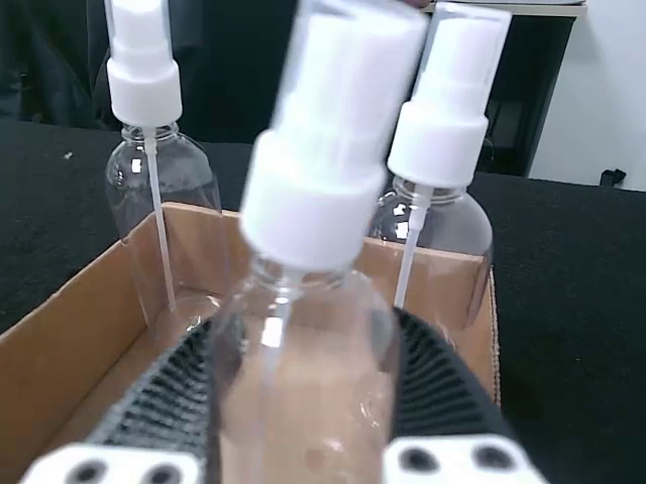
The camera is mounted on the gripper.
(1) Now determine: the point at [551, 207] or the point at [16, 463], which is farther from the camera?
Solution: the point at [551, 207]
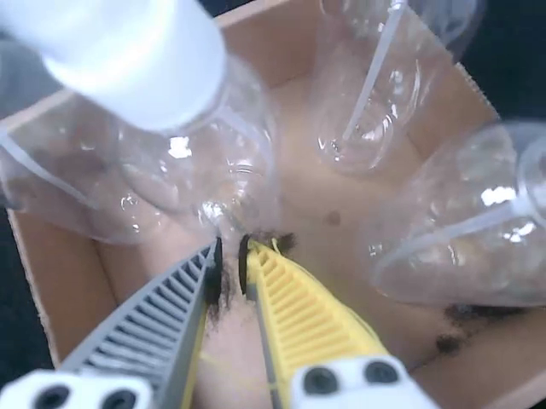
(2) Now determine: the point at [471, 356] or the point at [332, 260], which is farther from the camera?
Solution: the point at [332, 260]
